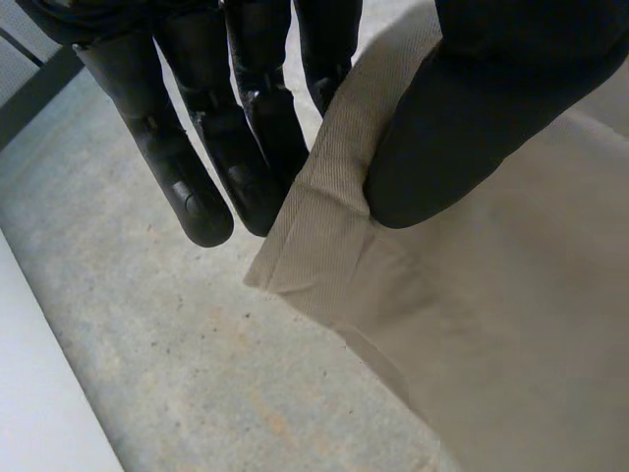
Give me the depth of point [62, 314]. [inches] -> Looks like 30.3 inches.
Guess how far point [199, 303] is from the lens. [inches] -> Depth: 26.2 inches.
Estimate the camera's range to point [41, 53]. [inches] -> The camera is 40.5 inches from point [41, 53].
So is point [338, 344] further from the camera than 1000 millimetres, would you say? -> no
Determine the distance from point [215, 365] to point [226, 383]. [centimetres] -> Estimated: 3.6 centimetres.
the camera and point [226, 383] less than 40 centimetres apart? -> no
